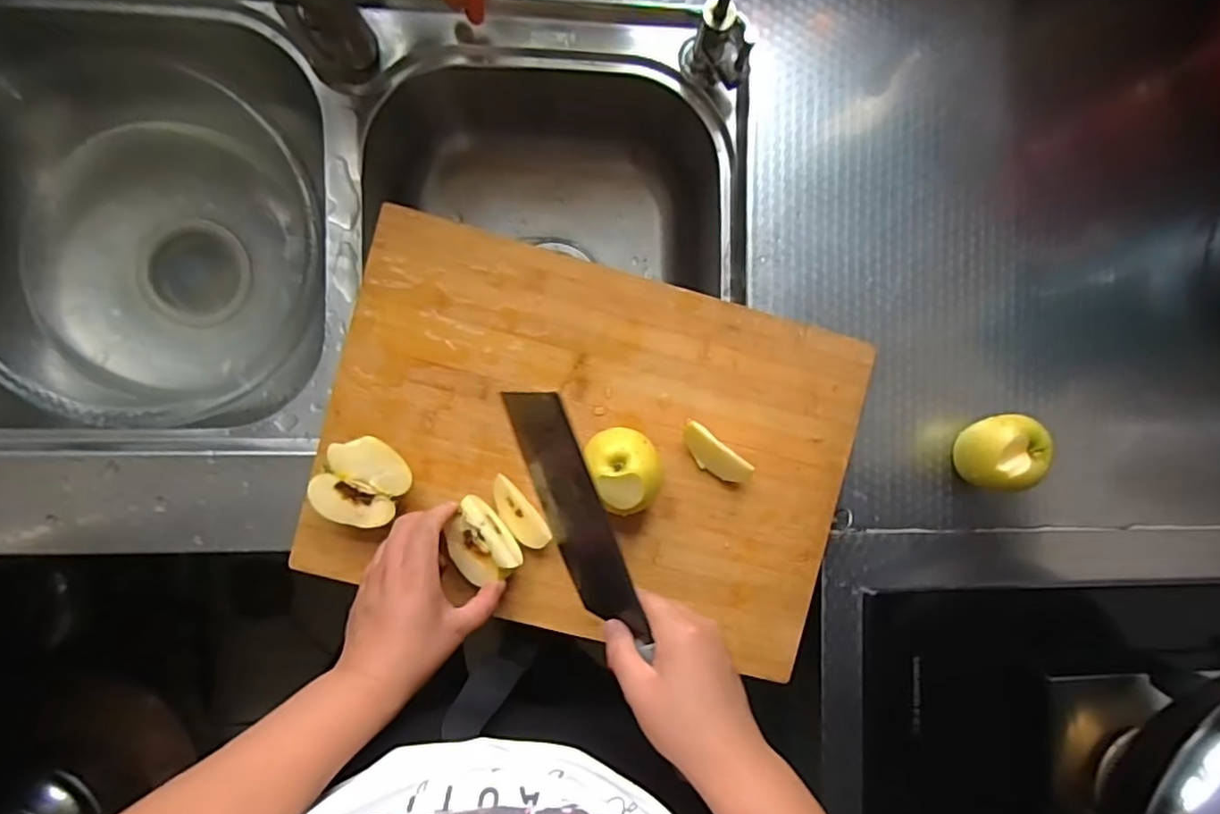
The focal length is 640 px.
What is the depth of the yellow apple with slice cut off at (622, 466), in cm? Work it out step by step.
Edges: (610, 428), (643, 511)
True size: about 6.9 cm
Apparent size = sqrt((643 - 610)^2 + (511 - 428)^2) = 89 px
Distance from the camera = focal length * true size / apparent size = 640 * 6.9 / 89 = 49.6 cm
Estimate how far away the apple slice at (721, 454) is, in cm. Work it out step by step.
Edges: (684, 429), (748, 482)
True size: about 6.8 cm
Apparent size = sqrt((748 - 684)^2 + (482 - 429)^2) = 83 px
Distance from the camera = focal length * true size / apparent size = 640 * 6.8 / 83 = 52.4 cm
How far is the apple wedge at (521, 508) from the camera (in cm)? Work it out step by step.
Edges: (494, 480), (545, 548)
True size: about 6.8 cm
Apparent size = sqrt((545 - 494)^2 + (548 - 480)^2) = 85 px
Distance from the camera = focal length * true size / apparent size = 640 * 6.8 / 85 = 51.2 cm
